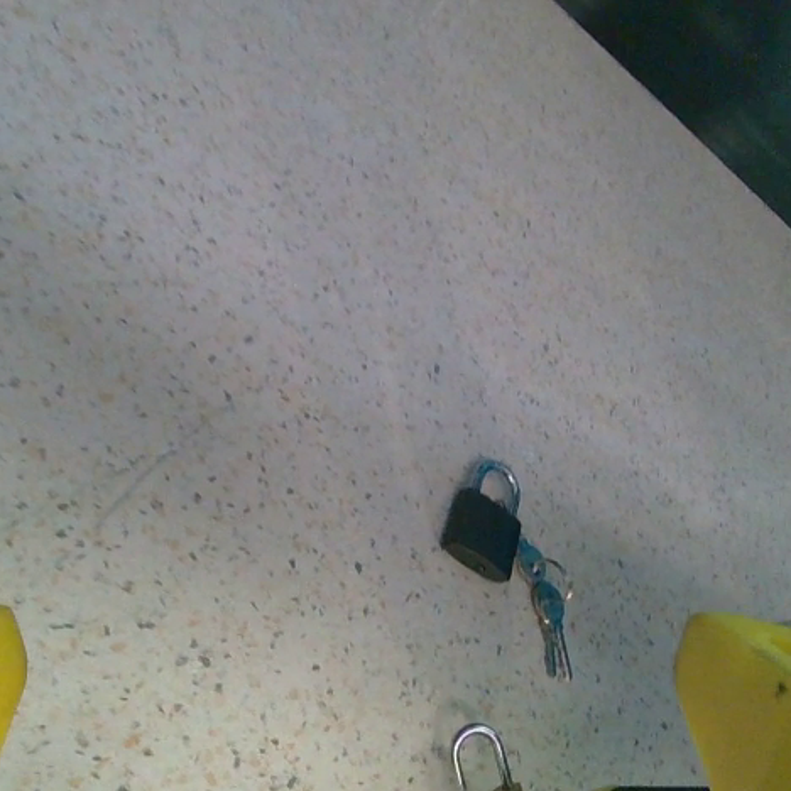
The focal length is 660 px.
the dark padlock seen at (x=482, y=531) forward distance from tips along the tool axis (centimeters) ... 15.1
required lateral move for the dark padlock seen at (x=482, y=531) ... right
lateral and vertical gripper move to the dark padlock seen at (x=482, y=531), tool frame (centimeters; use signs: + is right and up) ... 5.5, -9.7
